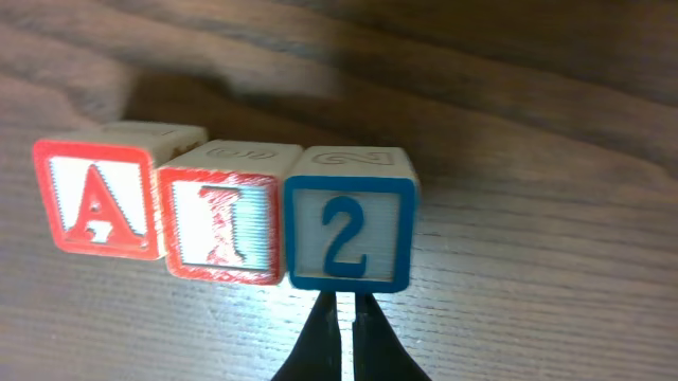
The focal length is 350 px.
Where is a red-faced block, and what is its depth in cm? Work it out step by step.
Pixel: (219, 181)
Endpoints: (162, 205), (278, 215)
Size in pixels = √((278 - 162)² + (215 - 205)²) = 116 px
Real size ≈ 2.8 cm
Distance = focal length × real size / size in pixels = 350 × 2.8 / 116 = 8.4 cm
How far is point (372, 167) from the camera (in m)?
0.081
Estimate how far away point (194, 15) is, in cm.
9.5
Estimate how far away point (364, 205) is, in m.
0.076
